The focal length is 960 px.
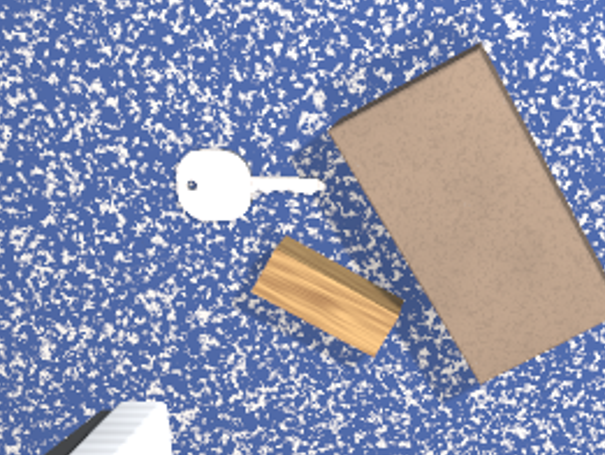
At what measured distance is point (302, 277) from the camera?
14.36 inches

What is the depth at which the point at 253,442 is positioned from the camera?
407 millimetres

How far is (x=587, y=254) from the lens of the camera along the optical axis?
0.328 m

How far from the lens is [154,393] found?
0.409 metres

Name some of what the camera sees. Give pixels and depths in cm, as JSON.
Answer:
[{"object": "box", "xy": [476, 214], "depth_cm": 33.2}, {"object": "key", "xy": [228, 184], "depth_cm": 37.6}, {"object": "block", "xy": [327, 295], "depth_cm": 36.5}]

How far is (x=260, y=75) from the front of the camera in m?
0.365
